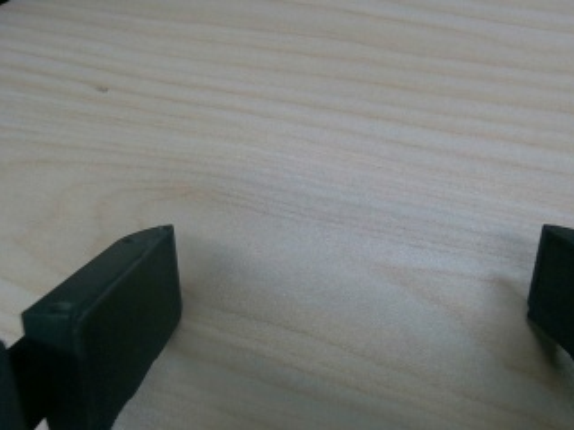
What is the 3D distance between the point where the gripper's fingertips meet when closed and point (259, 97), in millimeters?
57

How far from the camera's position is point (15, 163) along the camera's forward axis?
127mm

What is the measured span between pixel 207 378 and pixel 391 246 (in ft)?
0.185

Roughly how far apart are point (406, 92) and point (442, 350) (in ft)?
0.274

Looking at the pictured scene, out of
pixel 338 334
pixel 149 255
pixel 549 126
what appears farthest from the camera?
pixel 549 126

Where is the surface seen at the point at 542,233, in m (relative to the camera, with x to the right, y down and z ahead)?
(0.053, 0.004, 0.076)

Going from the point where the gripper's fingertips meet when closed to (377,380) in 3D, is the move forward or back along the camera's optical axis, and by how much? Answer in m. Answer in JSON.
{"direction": "back", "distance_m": 0.023}

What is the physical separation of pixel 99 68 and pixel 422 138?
11.6cm

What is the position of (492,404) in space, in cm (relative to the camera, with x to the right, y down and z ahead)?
(4.6, 4.3, 8.4)

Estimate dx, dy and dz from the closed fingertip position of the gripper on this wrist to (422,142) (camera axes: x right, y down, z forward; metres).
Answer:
(0.024, -0.029, 0.007)

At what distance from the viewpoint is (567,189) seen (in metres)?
0.107

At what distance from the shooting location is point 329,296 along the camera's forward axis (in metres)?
0.098

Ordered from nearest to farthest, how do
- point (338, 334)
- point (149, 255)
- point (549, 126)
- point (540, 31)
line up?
1. point (149, 255)
2. point (338, 334)
3. point (549, 126)
4. point (540, 31)

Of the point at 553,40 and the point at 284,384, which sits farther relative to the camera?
the point at 553,40

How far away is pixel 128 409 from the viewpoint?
3.56 inches

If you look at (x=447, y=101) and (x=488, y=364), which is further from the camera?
(x=447, y=101)

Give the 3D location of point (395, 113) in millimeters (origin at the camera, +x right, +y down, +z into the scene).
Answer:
(36, -33, 125)

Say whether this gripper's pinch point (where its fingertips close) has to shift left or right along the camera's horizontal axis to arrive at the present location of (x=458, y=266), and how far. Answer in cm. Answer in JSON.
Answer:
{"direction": "right", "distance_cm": 2.7}

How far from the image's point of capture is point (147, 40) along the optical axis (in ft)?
0.493

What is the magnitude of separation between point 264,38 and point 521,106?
0.094 meters

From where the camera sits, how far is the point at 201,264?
0.347 feet

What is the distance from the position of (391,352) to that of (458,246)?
3.4cm

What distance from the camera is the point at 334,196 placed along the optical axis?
112mm

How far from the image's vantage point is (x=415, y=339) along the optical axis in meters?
0.092

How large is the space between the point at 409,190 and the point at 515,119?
0.046 meters

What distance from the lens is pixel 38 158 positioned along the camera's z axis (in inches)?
5.01

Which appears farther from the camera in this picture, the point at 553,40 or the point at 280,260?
the point at 553,40
